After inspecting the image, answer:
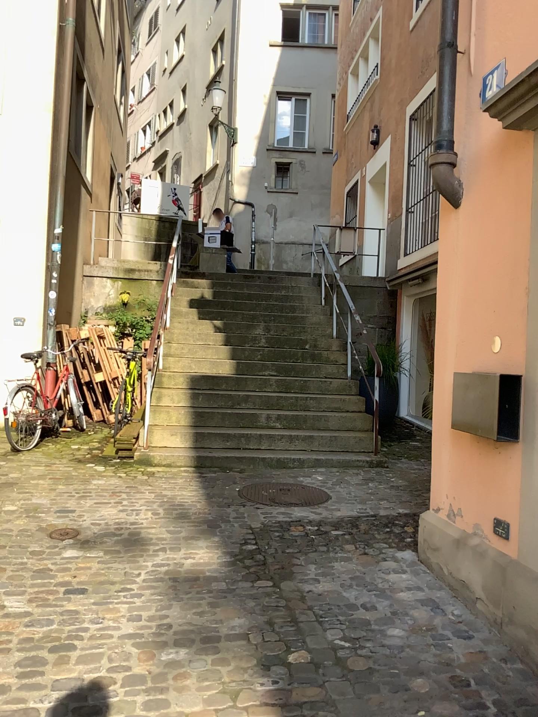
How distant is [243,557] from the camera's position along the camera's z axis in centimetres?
330

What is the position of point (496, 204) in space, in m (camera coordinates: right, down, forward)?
(1.06, -0.71, 2.78)

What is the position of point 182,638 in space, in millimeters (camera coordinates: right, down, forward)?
(-361, 1157, 2438)

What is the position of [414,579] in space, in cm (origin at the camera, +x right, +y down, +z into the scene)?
(75, 115, 307)

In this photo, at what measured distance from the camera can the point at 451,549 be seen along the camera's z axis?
2.97 meters

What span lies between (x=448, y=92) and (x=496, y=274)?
1.18 m

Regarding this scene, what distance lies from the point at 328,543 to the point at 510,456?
137 cm

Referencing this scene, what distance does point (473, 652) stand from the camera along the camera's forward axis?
2.39 metres

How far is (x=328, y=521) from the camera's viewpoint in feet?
12.9

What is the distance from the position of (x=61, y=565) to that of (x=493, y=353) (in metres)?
2.42

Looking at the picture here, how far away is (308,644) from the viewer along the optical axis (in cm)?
243

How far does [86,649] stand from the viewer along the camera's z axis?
7.67ft

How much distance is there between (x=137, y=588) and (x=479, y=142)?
2732 millimetres

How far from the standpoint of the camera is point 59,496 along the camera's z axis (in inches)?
170

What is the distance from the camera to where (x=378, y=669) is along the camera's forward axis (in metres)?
2.27

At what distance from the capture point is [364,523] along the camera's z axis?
3883 millimetres

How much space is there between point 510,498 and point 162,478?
9.73ft
